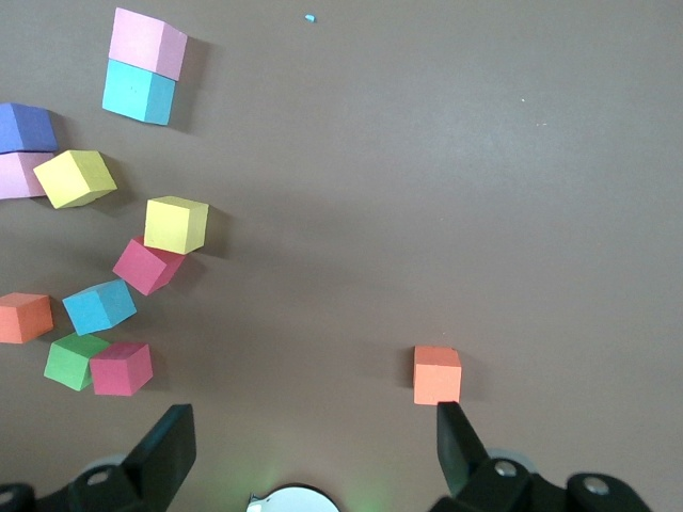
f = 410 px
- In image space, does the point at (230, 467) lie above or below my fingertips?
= below
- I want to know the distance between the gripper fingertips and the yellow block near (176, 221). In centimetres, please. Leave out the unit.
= 44.7
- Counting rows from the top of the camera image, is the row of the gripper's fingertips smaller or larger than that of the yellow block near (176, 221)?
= larger
